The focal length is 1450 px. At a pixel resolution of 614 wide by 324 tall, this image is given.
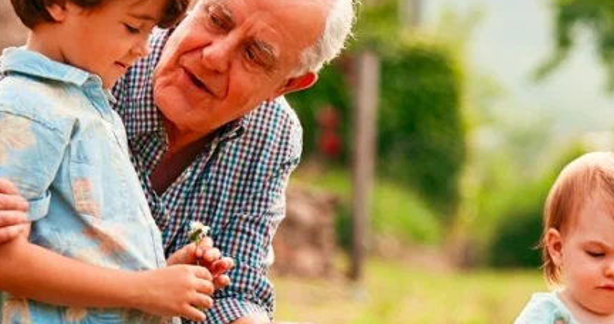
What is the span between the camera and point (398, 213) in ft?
67.3

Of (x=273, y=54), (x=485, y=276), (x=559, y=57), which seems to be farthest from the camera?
(x=559, y=57)

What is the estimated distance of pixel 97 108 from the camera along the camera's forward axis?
8.75ft

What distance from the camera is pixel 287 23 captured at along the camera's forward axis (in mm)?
3060

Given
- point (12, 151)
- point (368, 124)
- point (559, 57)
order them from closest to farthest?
point (12, 151) → point (368, 124) → point (559, 57)

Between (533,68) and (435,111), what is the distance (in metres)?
9.61

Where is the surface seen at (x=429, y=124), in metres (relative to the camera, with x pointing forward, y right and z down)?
(21.72, 1.85, -0.57)

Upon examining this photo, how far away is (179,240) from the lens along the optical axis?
3.19 m

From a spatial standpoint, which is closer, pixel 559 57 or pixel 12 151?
pixel 12 151

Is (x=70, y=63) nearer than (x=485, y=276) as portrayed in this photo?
Yes

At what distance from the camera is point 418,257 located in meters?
20.4

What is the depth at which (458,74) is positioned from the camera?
22.2 metres

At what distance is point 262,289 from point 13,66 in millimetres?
878

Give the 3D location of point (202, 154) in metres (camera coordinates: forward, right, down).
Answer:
(3.22, -0.23, -0.02)

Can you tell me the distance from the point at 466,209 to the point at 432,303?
9.16 metres

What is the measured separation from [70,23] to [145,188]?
61 cm

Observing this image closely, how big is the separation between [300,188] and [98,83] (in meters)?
13.5

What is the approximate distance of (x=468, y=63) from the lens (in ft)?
82.0

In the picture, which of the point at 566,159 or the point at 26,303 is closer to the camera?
the point at 26,303

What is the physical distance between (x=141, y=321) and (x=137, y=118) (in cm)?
65

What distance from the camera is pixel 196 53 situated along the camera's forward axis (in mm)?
3074

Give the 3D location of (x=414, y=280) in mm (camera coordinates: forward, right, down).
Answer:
(17143, 1275, 1411)

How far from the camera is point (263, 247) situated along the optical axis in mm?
3251
